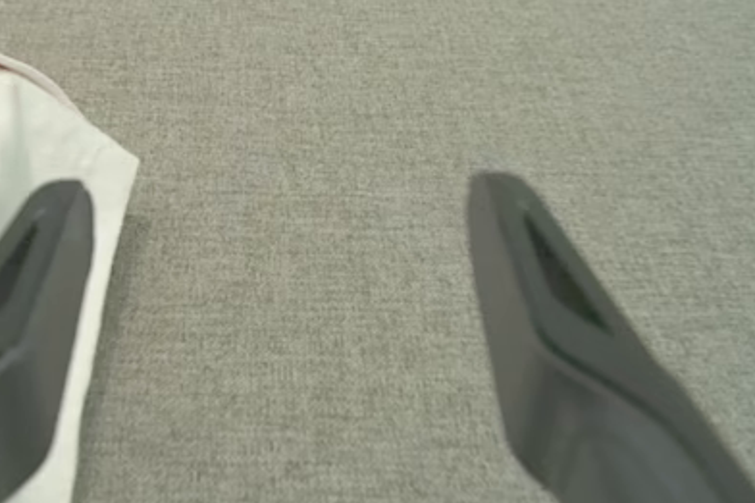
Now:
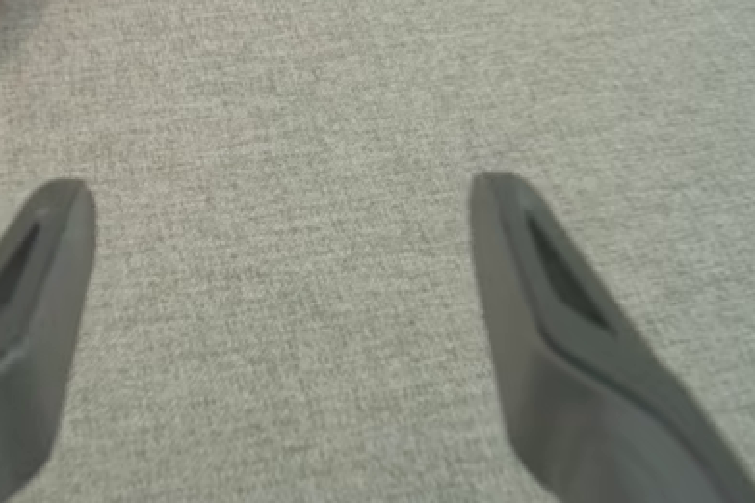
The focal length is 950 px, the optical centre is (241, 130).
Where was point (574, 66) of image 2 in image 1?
out of view
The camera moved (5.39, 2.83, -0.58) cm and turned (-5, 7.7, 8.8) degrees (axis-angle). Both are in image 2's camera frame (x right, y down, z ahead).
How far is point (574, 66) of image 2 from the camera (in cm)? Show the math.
In image 1: out of view, so can't triangulate
Depth ≈ 22.7 cm
